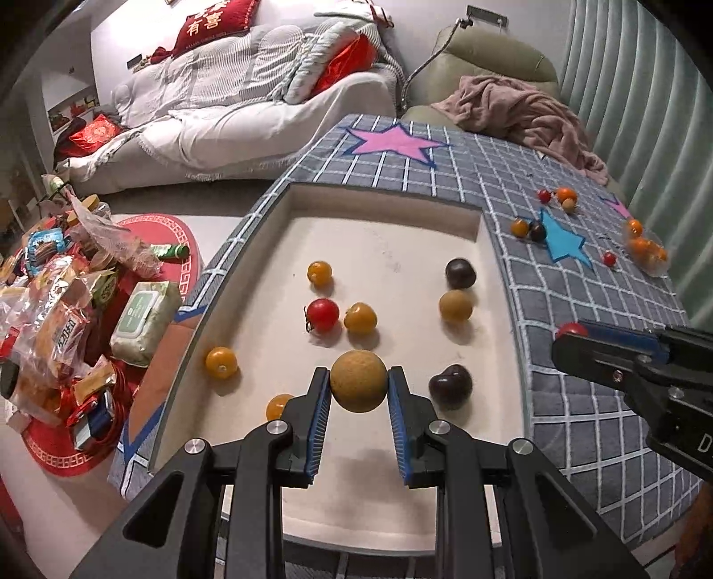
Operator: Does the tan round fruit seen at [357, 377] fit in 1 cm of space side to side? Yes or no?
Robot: No
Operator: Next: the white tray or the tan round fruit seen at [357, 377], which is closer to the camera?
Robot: The tan round fruit
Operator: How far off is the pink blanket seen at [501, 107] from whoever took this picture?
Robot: 68.9 cm
